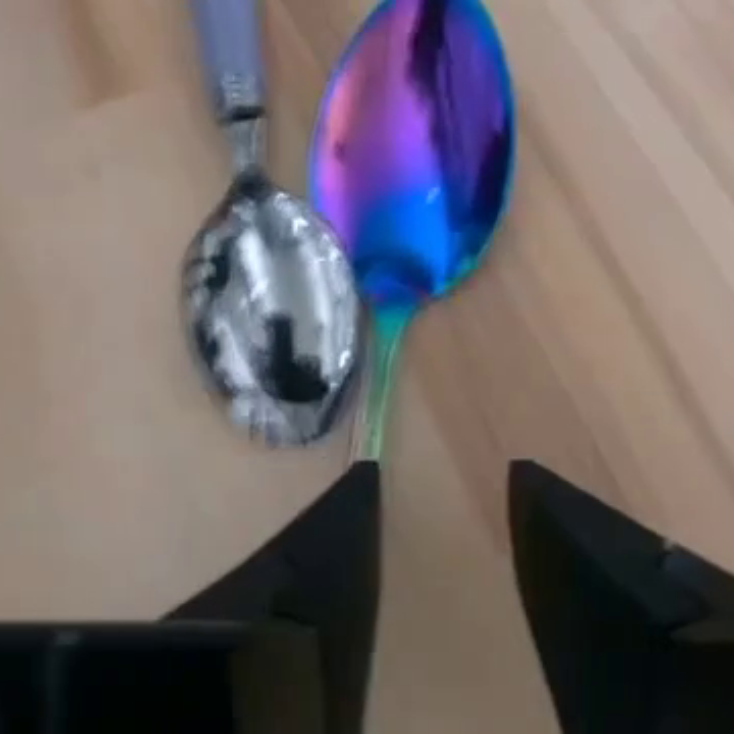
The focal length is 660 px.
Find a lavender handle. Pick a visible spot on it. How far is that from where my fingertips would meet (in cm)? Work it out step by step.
Where the fingertips would meet: at (456, 484), depth ~ 10.9 cm
Lavender handle: at (221, 33), depth ~ 15.2 cm
Ahead = object depth - fingertip depth = 15.2 - 10.9 = 4.3 cm
Right of the fingertips ~ -5.0 cm
Down from the fingertips ~ -9.7 cm
Straight-line distance = sqrt(ahead**2 + right**2 + down**2) = sqrt(4.3**2 + (-5.0)**2 + (-9.7)**2) = 11.7 cm
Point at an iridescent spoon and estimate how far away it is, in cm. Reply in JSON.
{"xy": [410, 155], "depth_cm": 13.4}
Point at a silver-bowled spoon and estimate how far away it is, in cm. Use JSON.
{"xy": [270, 302], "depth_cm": 13.1}
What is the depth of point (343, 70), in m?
0.140
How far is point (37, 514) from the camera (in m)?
0.129
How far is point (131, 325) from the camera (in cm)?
14.1
